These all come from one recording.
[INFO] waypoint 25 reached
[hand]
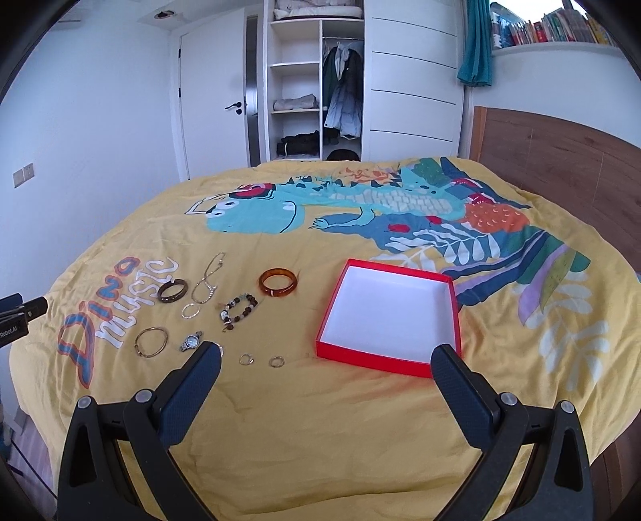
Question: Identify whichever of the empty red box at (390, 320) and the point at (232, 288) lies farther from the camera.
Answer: The point at (232, 288).

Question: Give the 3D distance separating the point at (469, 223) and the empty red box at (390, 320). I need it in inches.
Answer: Approximately 19.9 inches.

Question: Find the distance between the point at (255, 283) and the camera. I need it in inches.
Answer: Approximately 18.9 inches.

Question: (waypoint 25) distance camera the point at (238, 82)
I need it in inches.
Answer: Approximately 59.1 inches.

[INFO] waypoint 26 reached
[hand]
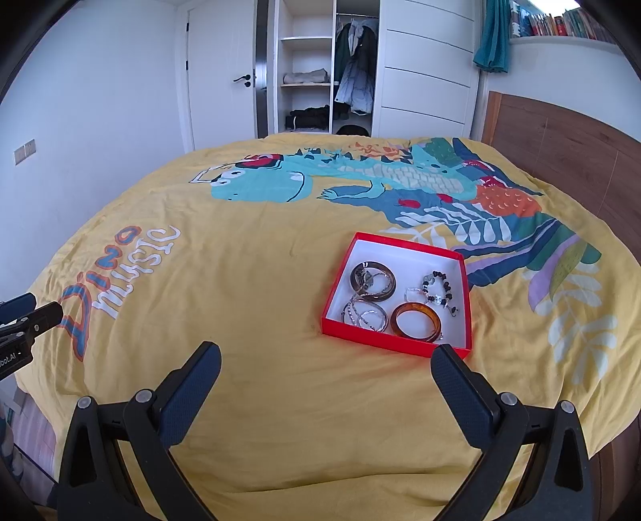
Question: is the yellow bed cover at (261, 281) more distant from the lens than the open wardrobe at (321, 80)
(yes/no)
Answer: No.

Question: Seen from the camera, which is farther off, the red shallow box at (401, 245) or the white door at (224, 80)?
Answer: The white door.

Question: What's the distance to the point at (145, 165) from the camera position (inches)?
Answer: Approximately 61.7 inches.

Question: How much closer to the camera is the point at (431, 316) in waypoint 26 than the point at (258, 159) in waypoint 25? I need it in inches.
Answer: 67.0 inches.

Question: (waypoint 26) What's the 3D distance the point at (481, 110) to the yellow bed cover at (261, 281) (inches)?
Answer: Approximately 74.1 inches.

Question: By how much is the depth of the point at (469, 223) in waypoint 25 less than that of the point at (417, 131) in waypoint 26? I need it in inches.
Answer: 29.6 inches.

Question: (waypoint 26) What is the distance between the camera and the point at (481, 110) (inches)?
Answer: Approximately 48.0 inches.

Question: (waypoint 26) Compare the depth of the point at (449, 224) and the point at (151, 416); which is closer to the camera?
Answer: The point at (151, 416).

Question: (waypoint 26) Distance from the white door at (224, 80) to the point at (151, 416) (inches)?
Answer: Approximately 94.2 inches.

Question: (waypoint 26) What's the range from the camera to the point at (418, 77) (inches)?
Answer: Approximately 46.2 inches.

